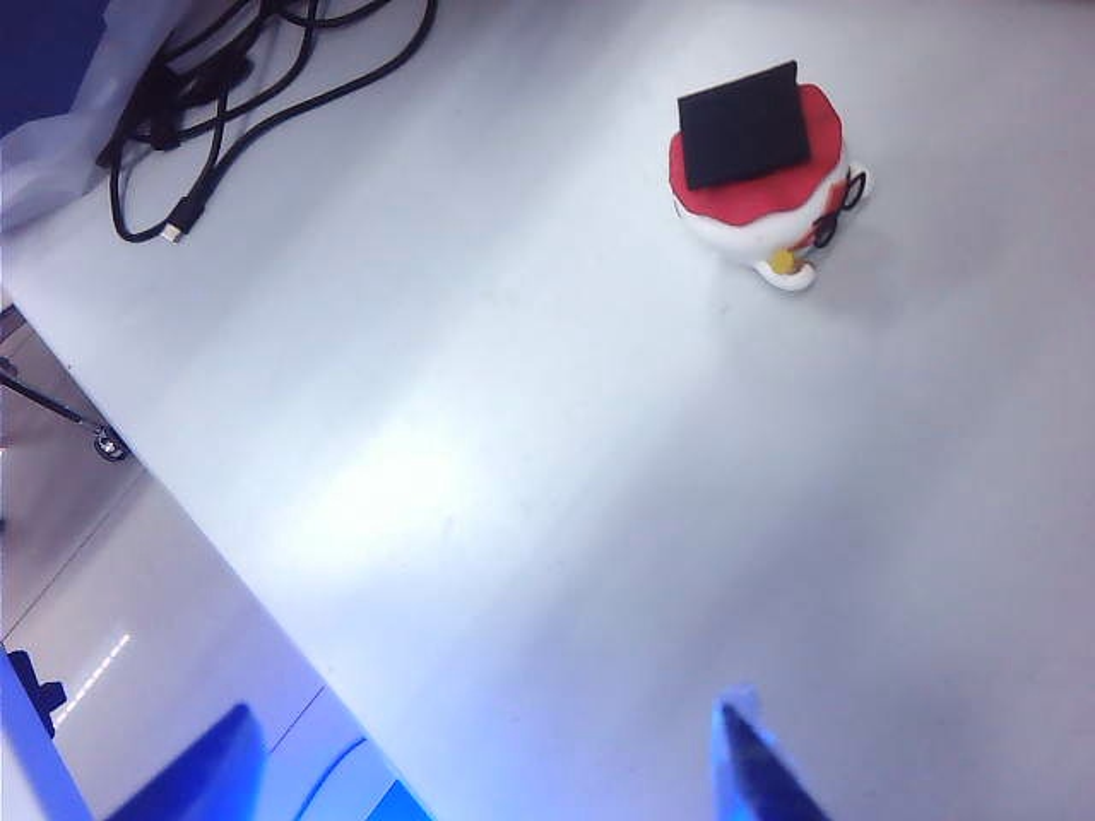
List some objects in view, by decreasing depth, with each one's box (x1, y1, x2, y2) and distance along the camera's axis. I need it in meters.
- black caster wheel: [92, 426, 130, 462]; 1.458 m
- black USB cable: [101, 0, 438, 243]; 0.453 m
- clear plastic bag: [0, 0, 209, 231]; 0.438 m
- red and white figurine: [669, 84, 873, 291]; 0.229 m

